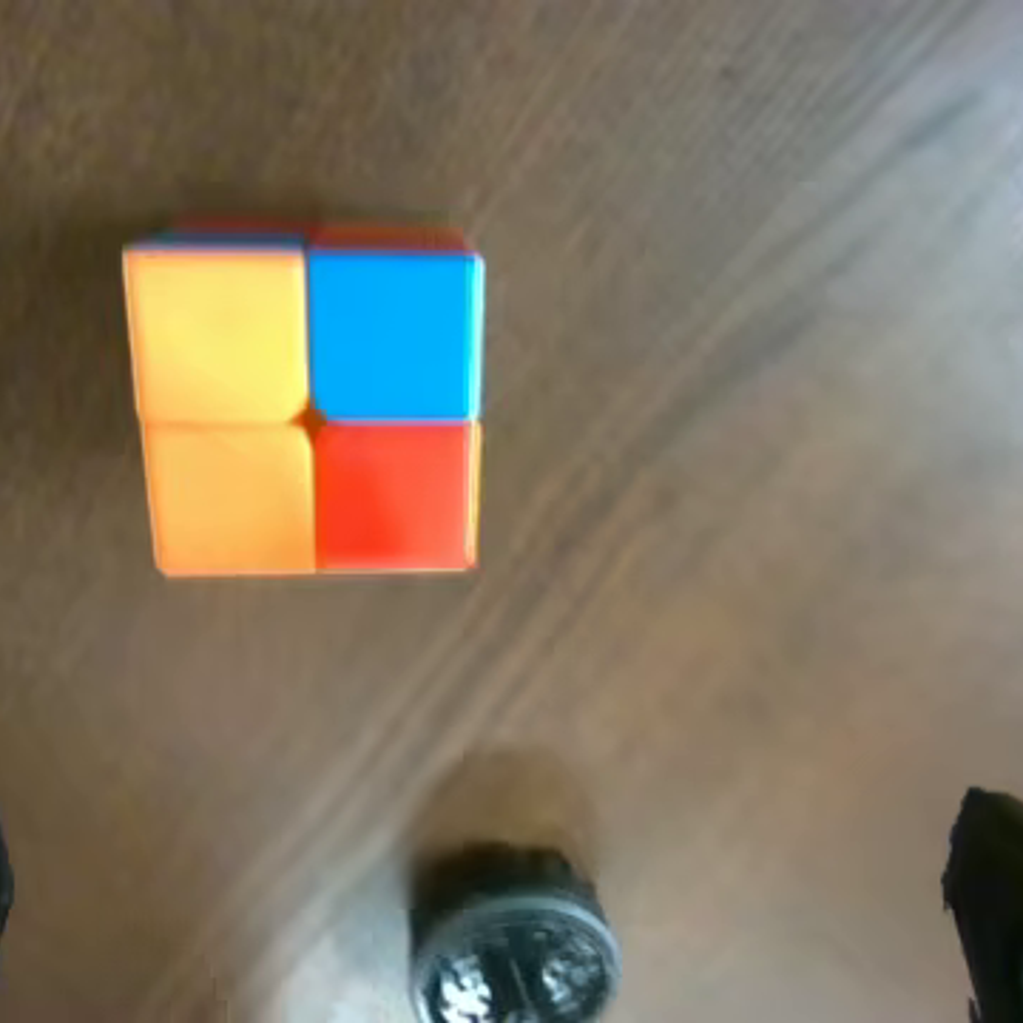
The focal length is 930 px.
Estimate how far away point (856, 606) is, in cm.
21.8
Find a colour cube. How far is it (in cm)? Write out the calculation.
Pixel: (302, 325)
Opposite edges: (137, 399), (478, 399)
Size in the image = 478 − 137 = 341 px
Real size ≈ 4.9 cm
Depth = focal length × real size / size in the image = 930 × 4.9 / 341 = 13.4 cm
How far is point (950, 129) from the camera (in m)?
0.179
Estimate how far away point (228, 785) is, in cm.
22.0
